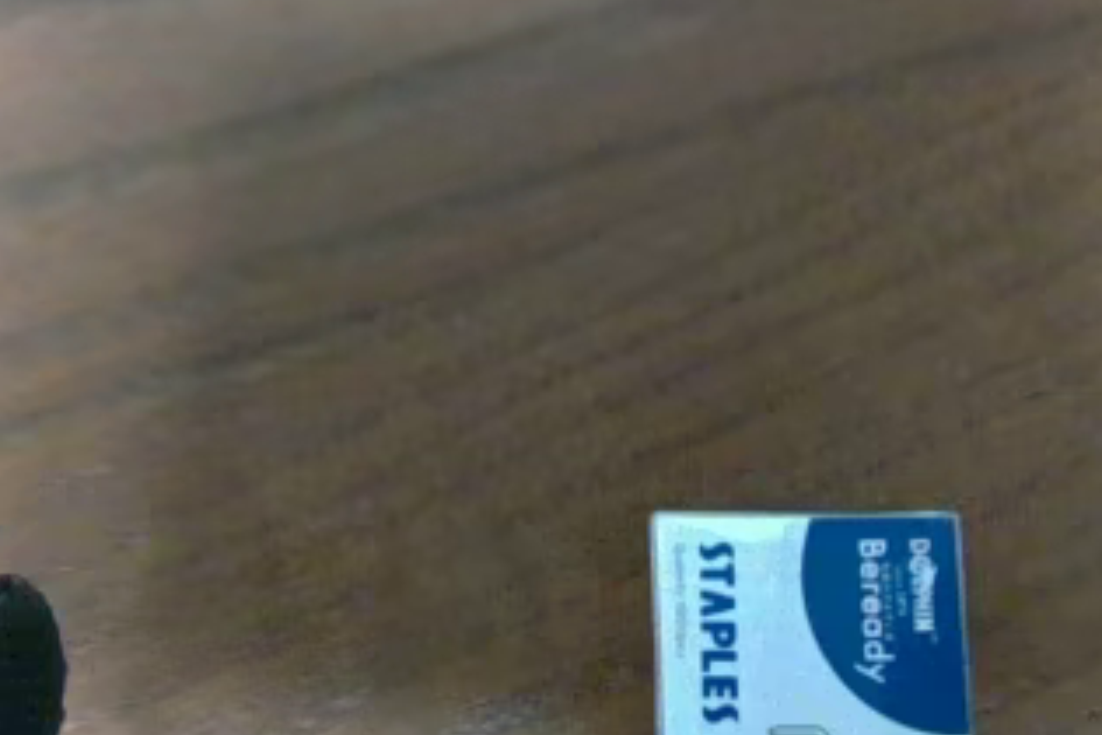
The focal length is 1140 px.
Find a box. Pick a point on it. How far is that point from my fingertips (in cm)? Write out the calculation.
Where the fingertips would meet: at (585, 671), depth ≈ 9.5 cm
Box: at (813, 656), depth ≈ 11.0 cm
Ahead = object depth − fingertip depth = 11.0 − 9.5 = 1.5 cm
Right of the fingertips ≈ 2.2 cm
Down from the fingertips ≈ 0.4 cm
Total distance = √(ahead² + right² + down²) = √(1.5² + 2.2² + 0.4²) = 2.7 cm
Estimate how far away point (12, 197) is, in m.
0.141
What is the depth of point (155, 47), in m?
0.144
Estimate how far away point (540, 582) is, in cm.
12.7
